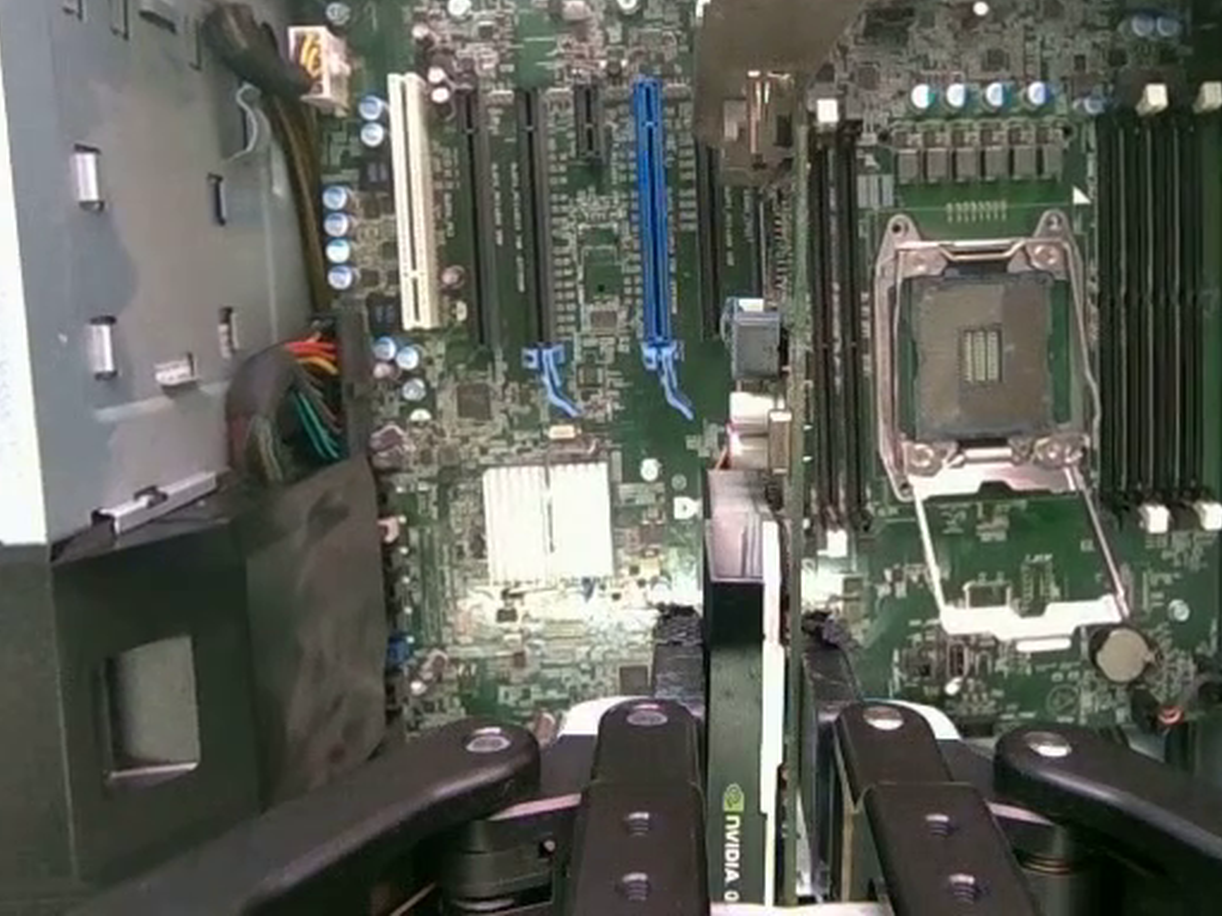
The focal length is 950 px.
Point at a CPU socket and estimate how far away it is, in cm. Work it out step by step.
Location: (984, 376)
Endpoints: (979, 241), (990, 482)
Span in pixels = √((990 − 979)² + (482 − 241)²) = 241 px
True span ≈ 8.6 cm
Depth = focal length × true span / span in pixels = 950 × 8.6 / 241 = 33.9 cm
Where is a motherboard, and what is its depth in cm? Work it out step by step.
Location: (544, 245)
Endpoints: (376, 383), (1217, 286)
Span in pixels = √((1217 − 376)² + (383 − 286)²) = 847 px
True span ≈ 30.5 cm
Depth = focal length × true span / span in pixels = 950 × 30.5 / 847 = 34.2 cm
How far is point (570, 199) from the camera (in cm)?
33.1
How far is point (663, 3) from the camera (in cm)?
32.8
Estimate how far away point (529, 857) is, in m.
0.092
